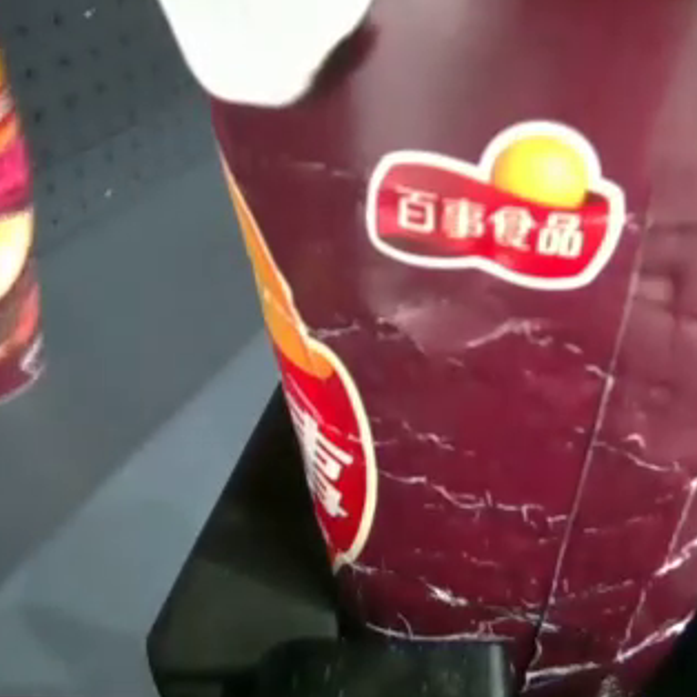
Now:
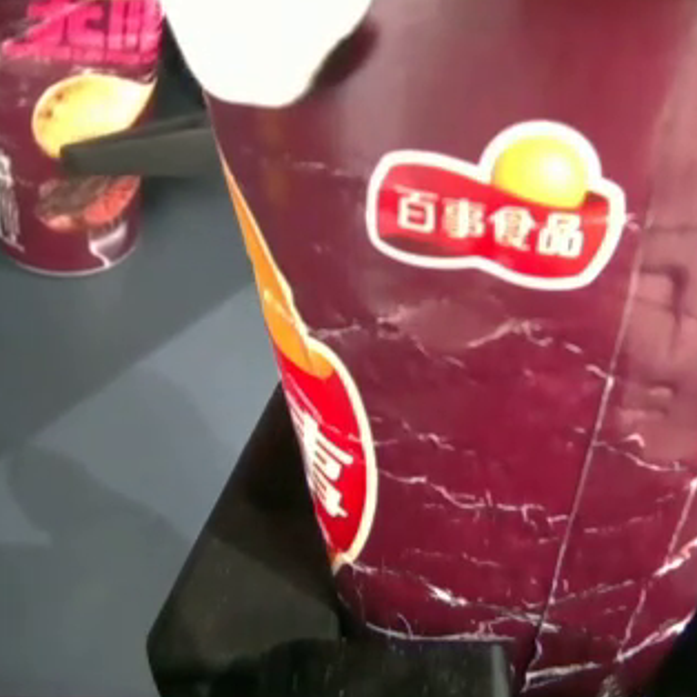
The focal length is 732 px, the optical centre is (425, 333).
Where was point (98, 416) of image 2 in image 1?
[16, 608]
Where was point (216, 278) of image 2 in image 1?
[124, 437]
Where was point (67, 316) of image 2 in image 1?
out of view
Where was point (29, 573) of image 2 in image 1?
out of view
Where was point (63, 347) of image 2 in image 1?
out of view
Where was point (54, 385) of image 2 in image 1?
out of view
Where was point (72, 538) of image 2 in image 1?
out of view
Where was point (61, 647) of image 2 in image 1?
out of view
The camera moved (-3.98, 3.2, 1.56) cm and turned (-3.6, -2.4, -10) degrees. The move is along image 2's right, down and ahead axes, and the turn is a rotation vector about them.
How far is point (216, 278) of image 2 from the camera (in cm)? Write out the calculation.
Match in image 1: (124, 437)
Lens distortion: small
Without the rotation = (124, 437) rotated by (3.6, 2.4, 10) degrees = (151, 339)
Shift in x = 151 - 216 = -65 px
Pixels from centre = 151 - 425 = -274 px
Depth = (focal length · move right - pixels from centre · move ahead) / shift = (732 · (-3.98) - (-274) · 1.56) / (-65) = (-2913.36 - (-427.44)) / (-65) = -2485.92 / (-65) = 38.2 cm
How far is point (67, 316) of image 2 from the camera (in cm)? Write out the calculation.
Match in image 1: out of view, so can't triangulate
Depth ≈ 32.9 cm
